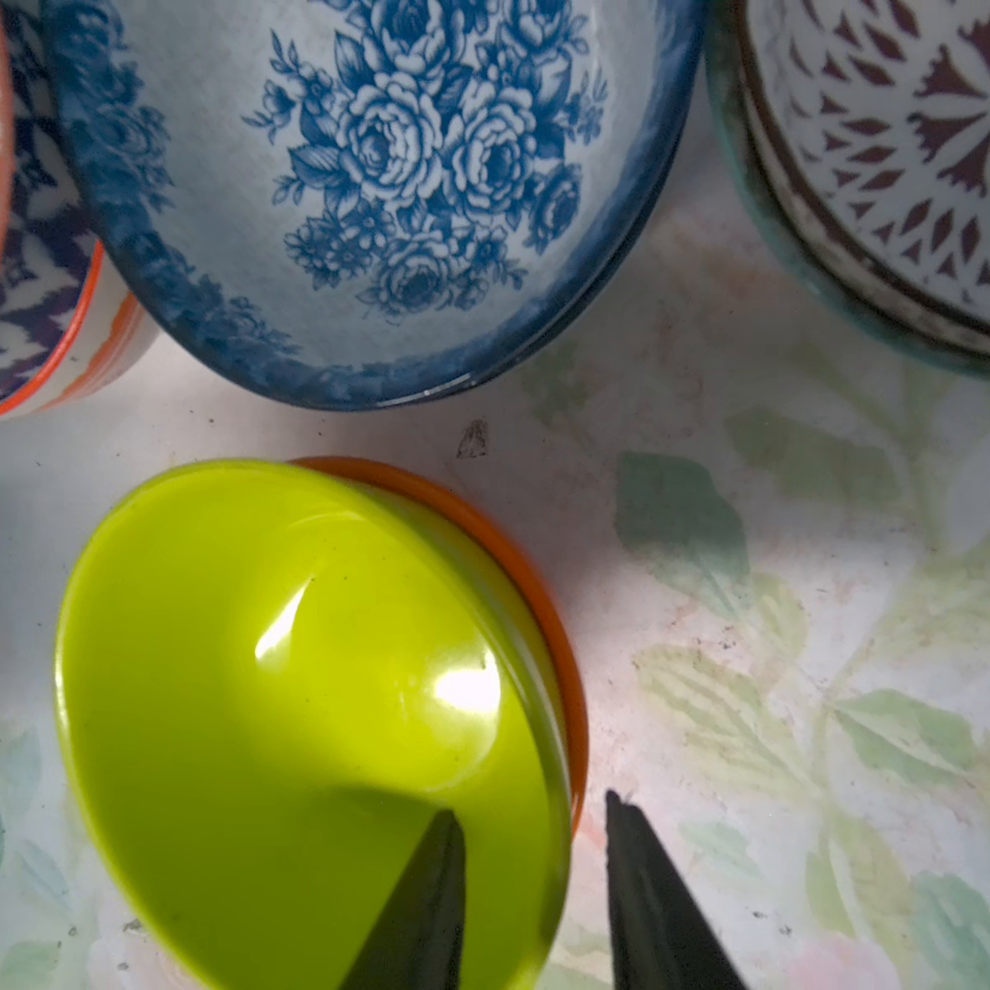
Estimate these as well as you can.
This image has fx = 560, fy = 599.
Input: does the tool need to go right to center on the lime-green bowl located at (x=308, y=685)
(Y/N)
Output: N
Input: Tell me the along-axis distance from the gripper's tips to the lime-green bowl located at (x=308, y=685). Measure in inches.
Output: Approximately 1.7 in.
